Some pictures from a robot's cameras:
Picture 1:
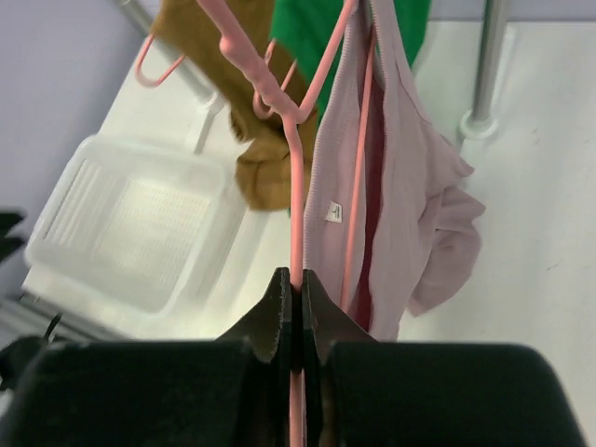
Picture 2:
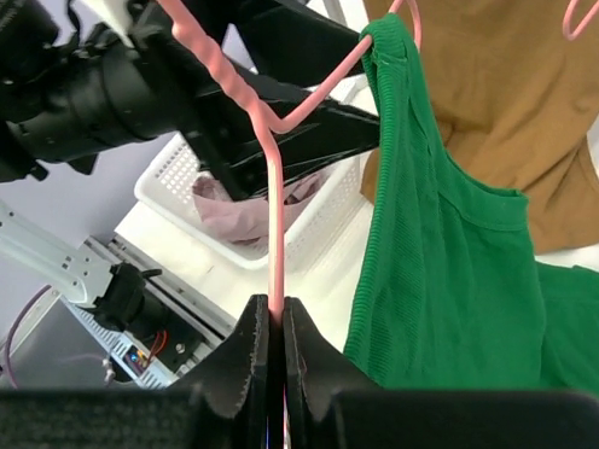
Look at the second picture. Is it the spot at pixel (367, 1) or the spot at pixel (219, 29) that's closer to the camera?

the spot at pixel (219, 29)

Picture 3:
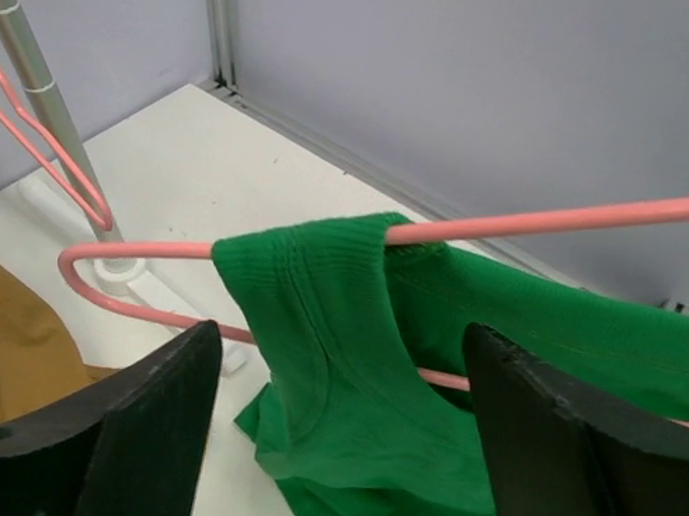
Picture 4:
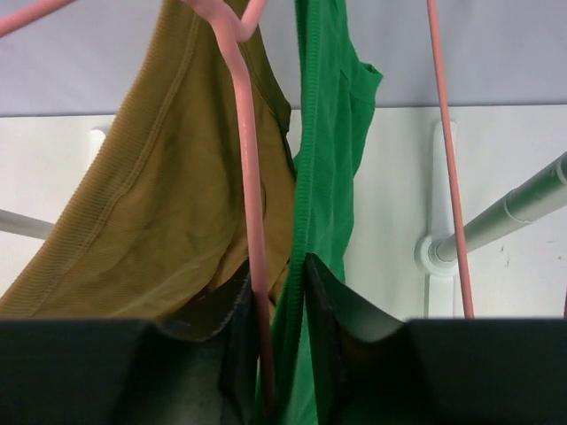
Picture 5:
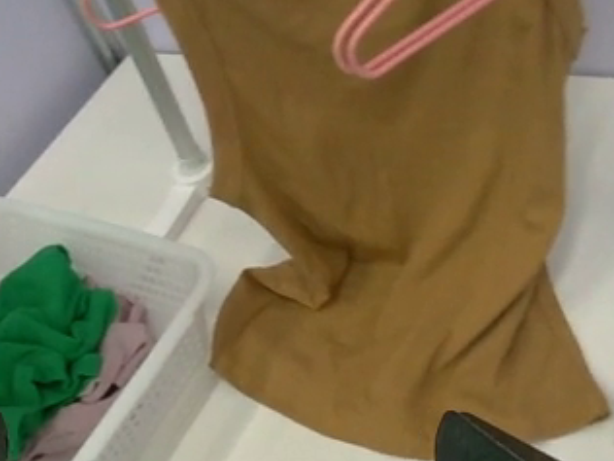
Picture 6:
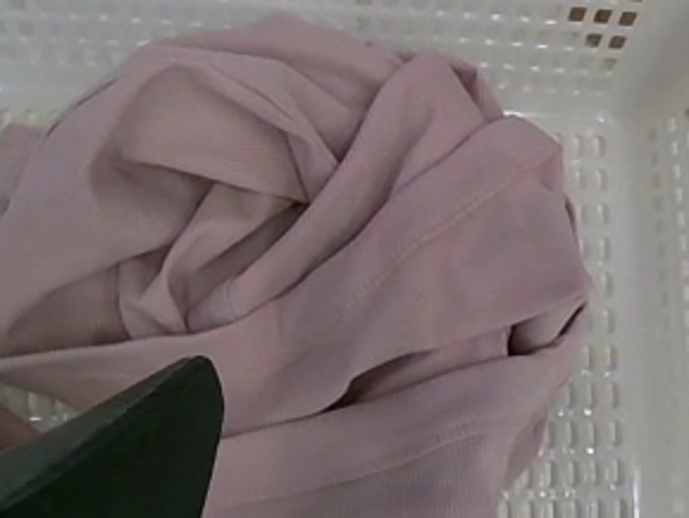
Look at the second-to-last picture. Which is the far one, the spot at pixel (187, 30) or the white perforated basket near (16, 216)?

the white perforated basket near (16, 216)

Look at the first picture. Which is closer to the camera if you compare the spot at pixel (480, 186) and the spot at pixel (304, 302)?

the spot at pixel (304, 302)

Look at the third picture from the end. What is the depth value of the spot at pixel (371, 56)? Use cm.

41.3 cm

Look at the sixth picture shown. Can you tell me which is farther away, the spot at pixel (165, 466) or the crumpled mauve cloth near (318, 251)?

the crumpled mauve cloth near (318, 251)

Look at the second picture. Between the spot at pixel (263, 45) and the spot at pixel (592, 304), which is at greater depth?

the spot at pixel (592, 304)

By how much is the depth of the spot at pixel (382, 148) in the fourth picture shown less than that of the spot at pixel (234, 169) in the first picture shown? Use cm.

18.8 cm

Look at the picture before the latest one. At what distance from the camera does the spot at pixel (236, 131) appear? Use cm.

59.2 cm

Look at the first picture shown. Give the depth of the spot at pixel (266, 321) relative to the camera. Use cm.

8.9 cm

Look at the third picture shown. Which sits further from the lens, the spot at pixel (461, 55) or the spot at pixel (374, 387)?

the spot at pixel (461, 55)

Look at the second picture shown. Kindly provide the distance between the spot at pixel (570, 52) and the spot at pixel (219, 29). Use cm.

47.6 cm

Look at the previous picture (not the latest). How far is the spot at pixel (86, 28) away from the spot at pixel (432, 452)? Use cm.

81.7 cm

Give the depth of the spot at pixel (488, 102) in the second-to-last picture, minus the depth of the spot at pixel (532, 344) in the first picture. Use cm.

14.7 cm

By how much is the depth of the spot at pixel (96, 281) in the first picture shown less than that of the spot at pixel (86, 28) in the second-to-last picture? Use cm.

50.6 cm

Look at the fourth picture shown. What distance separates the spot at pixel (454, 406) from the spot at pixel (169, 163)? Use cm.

19.1 cm

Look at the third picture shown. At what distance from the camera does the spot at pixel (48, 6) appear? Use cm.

62.7 cm

